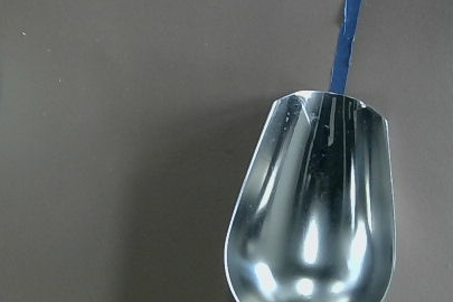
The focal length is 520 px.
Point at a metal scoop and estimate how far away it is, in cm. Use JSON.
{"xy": [309, 253], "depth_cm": 31.1}
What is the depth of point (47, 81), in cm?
35.4
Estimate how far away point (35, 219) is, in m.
0.357
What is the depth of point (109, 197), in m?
0.351
